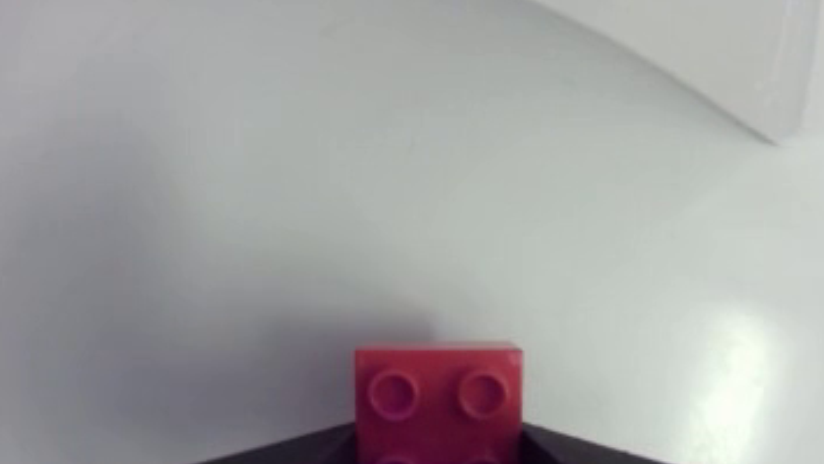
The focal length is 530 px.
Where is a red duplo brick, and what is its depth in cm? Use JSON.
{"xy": [442, 425], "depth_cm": 9.7}
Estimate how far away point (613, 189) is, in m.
0.141
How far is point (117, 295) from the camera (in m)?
0.140
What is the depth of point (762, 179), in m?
0.141
